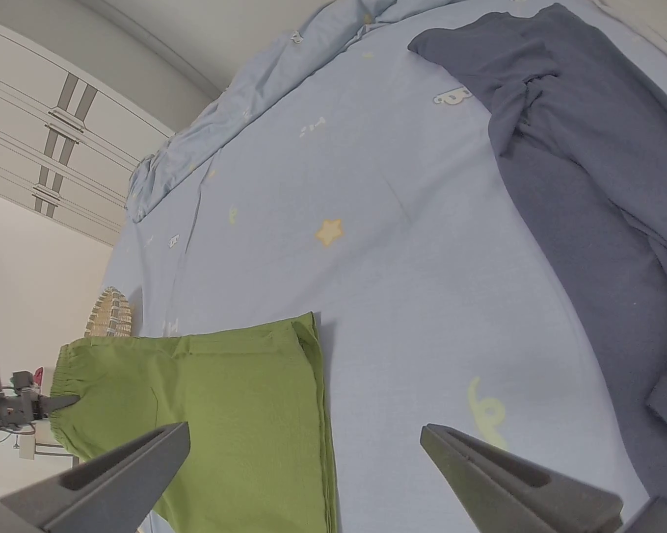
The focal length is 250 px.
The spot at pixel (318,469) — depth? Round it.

about 17 centimetres

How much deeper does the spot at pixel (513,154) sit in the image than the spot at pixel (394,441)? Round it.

about 4 centimetres

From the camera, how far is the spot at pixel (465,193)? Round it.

about 23 centimetres

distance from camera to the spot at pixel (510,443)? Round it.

about 13 centimetres

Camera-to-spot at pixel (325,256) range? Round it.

about 27 centimetres

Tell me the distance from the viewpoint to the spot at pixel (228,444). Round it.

about 22 centimetres

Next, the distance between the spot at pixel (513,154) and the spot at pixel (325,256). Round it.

about 21 centimetres

